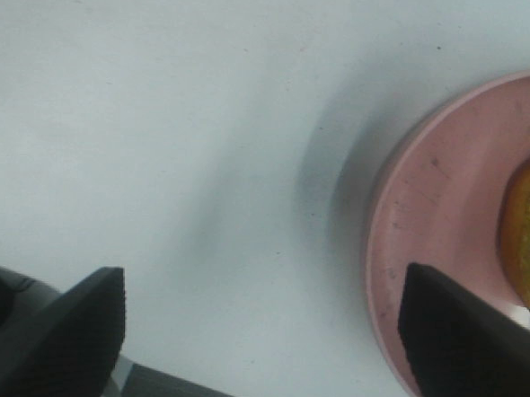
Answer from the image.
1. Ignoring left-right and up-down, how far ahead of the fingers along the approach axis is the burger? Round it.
About 0.11 m
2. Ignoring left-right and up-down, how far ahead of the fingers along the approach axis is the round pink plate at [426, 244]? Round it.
About 0.13 m
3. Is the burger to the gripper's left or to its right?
Right
